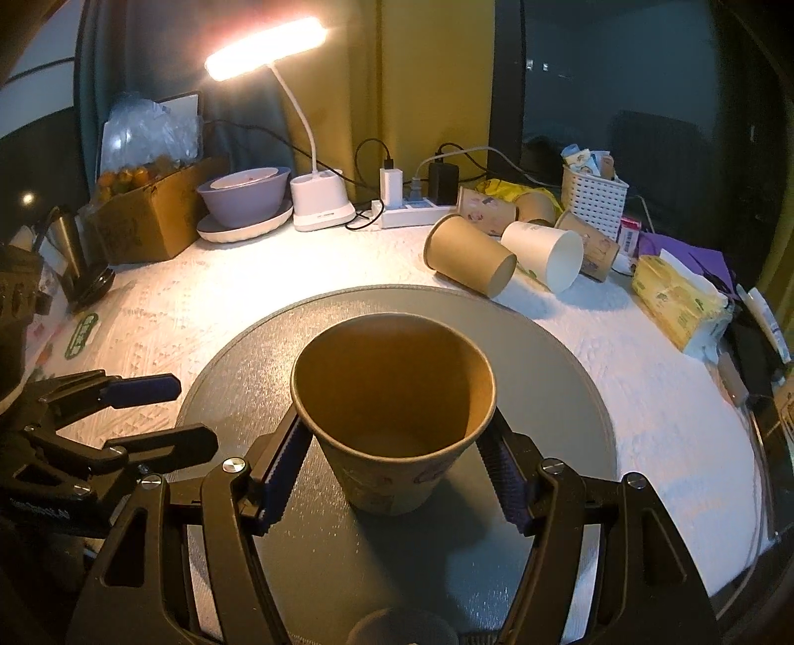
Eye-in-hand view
0.03 meters: is the cup near (459, 251) wider than that?
Yes

real length of the cup near (459, 251) in metres? Digits only.
0.093

At what distance from the camera does the power strip appear in metres? Digits only.
0.443

Based on this photo, what's the distance between the power strip near (415, 211) and the lamp near (321, 200) in metres? Digits only.
0.157

Could you check which is nearer to the camera, the lamp or the bowl near (249, 198)?
bowl

